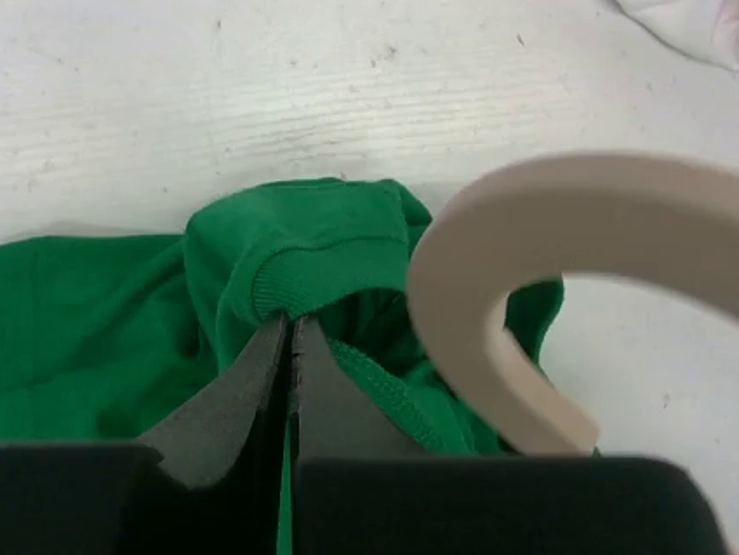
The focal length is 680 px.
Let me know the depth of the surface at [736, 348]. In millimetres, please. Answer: About 345 millimetres.
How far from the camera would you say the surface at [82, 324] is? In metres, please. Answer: About 0.271 metres.
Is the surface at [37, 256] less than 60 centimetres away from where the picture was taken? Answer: Yes.
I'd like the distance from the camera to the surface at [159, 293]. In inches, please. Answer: About 10.8 inches.
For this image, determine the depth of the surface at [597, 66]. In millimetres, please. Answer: About 312 millimetres.
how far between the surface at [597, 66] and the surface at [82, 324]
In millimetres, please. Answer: About 253 millimetres.
